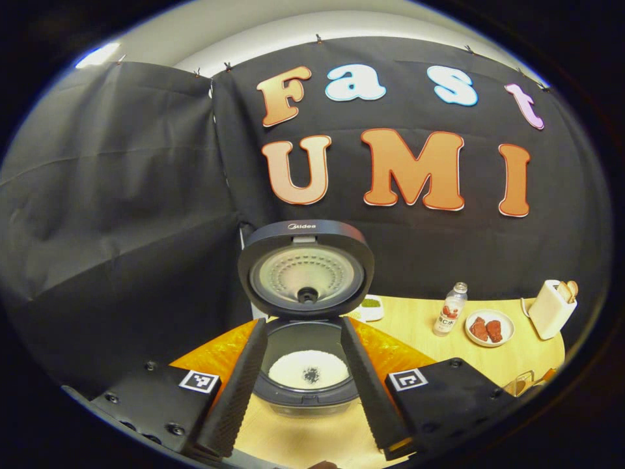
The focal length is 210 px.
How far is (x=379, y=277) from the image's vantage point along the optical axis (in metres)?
0.781

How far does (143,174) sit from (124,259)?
0.359 metres

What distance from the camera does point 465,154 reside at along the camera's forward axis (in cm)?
51.0

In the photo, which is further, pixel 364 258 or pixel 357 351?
pixel 364 258

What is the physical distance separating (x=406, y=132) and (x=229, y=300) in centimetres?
122.4

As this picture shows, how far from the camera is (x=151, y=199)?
0.587 m

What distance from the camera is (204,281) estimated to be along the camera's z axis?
840 millimetres

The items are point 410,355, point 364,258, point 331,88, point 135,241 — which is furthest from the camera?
point 331,88

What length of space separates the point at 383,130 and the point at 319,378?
81.8 cm

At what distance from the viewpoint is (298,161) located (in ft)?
2.634

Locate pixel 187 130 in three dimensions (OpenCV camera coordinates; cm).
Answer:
(-58.1, -56.4, 73.6)

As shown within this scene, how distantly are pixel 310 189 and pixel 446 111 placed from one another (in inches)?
25.66

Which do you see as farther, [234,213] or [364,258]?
[234,213]

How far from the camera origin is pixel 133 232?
0.510 meters

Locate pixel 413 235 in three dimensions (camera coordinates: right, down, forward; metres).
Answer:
(0.359, 0.003, 0.680)

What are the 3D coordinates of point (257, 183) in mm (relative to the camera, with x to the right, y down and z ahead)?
(-274, -293, 989)

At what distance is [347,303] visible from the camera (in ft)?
1.285

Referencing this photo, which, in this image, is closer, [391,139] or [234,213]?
[391,139]

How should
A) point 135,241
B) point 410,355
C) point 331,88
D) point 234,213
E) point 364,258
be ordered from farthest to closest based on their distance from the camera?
point 234,213, point 331,88, point 135,241, point 364,258, point 410,355

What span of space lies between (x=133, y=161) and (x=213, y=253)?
59.6 cm

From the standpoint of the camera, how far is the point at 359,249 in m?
0.295

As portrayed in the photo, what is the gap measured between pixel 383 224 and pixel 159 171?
888mm

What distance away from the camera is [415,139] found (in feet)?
1.861
